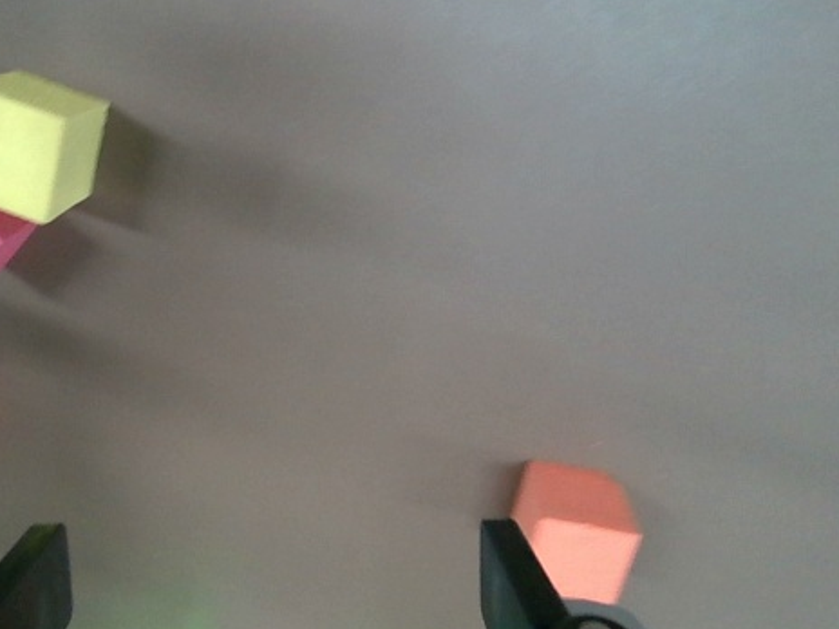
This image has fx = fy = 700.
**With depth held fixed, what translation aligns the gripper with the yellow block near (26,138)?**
Go 14.7 cm left and 10.9 cm up.

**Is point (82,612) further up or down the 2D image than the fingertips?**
In the 2D image, point (82,612) appears further down.

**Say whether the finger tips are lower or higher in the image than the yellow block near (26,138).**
The finger tips are lower in the image.

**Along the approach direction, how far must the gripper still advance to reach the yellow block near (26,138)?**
22.8 cm.

